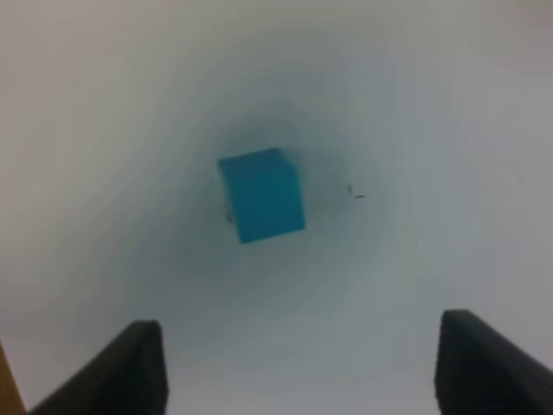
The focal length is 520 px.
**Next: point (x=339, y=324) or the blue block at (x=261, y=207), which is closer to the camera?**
The blue block at (x=261, y=207).

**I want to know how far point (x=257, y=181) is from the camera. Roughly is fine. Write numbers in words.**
Twenty-nine centimetres.

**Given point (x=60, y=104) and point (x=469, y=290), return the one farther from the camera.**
Point (x=469, y=290).

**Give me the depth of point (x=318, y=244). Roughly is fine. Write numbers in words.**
Thirty-seven centimetres.

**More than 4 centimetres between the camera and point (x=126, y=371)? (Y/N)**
Y.

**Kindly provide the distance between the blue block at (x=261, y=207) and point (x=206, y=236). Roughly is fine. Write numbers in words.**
Six centimetres.

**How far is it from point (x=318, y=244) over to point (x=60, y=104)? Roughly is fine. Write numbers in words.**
Nineteen centimetres.

